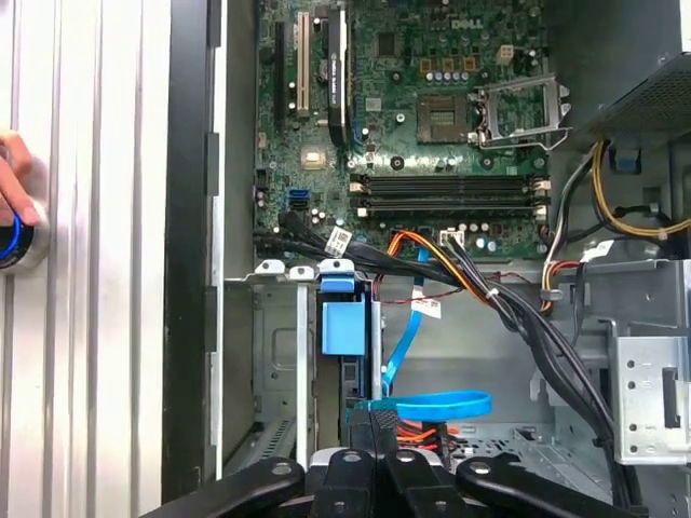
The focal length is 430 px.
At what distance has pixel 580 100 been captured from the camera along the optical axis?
315mm

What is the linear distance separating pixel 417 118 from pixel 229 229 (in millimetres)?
189

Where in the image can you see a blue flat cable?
[432,405]

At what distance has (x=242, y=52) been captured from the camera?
0.335 meters

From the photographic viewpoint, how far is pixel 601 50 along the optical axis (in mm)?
286

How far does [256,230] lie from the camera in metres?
0.351

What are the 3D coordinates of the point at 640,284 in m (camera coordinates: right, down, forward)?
(0.167, 0.011, 0.238)

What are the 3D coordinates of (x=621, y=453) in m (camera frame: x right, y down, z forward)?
(0.133, 0.090, 0.202)

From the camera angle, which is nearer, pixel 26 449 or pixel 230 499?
pixel 230 499

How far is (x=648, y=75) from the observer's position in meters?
0.240

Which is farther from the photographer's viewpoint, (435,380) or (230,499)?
(435,380)

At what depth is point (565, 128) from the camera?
32.8 centimetres

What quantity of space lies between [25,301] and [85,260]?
67 millimetres

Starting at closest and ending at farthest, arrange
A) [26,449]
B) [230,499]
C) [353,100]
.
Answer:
[230,499], [353,100], [26,449]

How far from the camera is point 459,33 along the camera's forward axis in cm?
36.4

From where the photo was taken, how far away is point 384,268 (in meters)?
0.298

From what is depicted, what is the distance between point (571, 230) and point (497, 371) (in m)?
0.135

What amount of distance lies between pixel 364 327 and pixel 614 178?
0.934 ft
